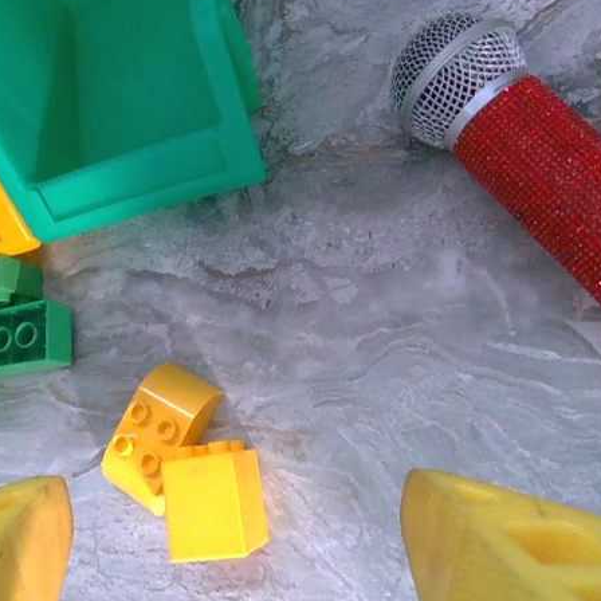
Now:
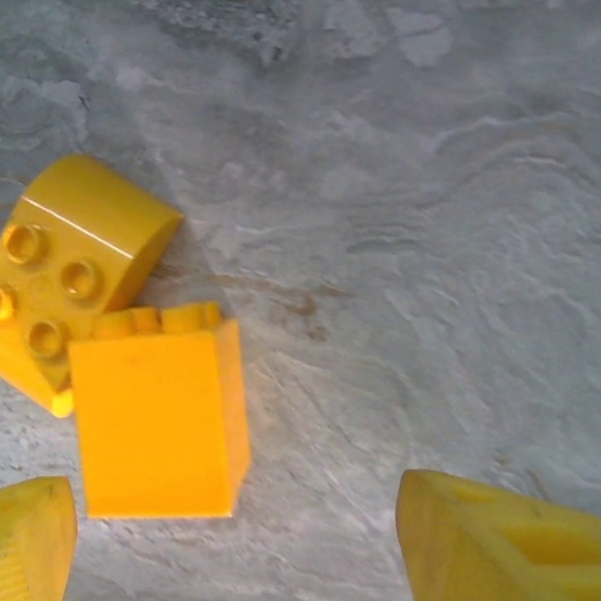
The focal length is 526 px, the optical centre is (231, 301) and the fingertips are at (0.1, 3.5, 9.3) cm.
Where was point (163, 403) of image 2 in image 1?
[208, 492]
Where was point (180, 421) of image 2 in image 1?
[217, 502]
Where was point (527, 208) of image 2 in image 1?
[410, 376]
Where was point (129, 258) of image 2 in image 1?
[192, 417]
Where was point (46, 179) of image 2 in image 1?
[151, 376]
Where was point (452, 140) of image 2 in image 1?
[364, 341]
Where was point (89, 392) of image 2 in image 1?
[171, 488]
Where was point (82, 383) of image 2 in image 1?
[168, 483]
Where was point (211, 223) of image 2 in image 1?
[238, 395]
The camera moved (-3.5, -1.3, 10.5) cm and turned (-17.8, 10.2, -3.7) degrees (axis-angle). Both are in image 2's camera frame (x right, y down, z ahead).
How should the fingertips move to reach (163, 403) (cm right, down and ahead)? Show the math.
In image 1: (208, 492)
Lens distortion: small
Without the rotation = (208, 492) rotated by (17.8, -10.2, 3.7) degrees = (109, 318)
Disparity in y = 318 − 403 = -85 px
Pixels from centre = 318 − 301 = 17 px
Depth = (focal length × move down − pixels from centre × move ahead) / disparity = (526 × (-1.3) − 17 × 10.5) / (-85) = (-683.8 − 178.5) / (-85) = -862.3 / (-85) = 10.1 cm
Right of the camera = (x − centre x) × depth / focal length = (163 − 231) × 10.1 / 526 = -1.3 cm
Down from the camera = (y − centre y) × depth / focal length = (403 − 301) × 10.1 / 526 = 2.0 cm
Offset = (right, down, depth) − fingertips = (-1.3, 2.0, 10.1) − (0.1, 3.5, 9.3) = (-1.4, -1.5, 0.8) cm
Is that point where the fingertips would close? maybe
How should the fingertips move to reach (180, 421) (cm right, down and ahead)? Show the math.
In image 1: (217, 502)
Lens distortion: small
Without the rotation = (217, 502) rotated by (17.8, -10.2, 3.7) degrees = (118, 327)
Disparity in y = 327 − 421 = -94 px
Pixels from centre = 327 − 301 = 26 px
Depth = (focal length × move down − pixels from centre × move ahead) / disparity = (526 × (-1.3) − 26 × 10.5) / (-94) = (-683.8 − 273) / (-94) = -956.8 / (-94) = 10.2 cm
Right of the camera = (x − centre x) × depth / focal length = (180 − 231) × 10.2 / 526 = -1.0 cm
Down from the camera = (y − centre y) × depth / focal length = (421 − 301) × 10.2 / 526 = 2.3 cm
Offset = (right, down, depth) − fingertips = (-1.0, 2.3, 10.2) − (0.1, 3.5, 9.3) = (-1.1, -1.2, 0.9) cm
Is that point where the fingertips would close? maybe
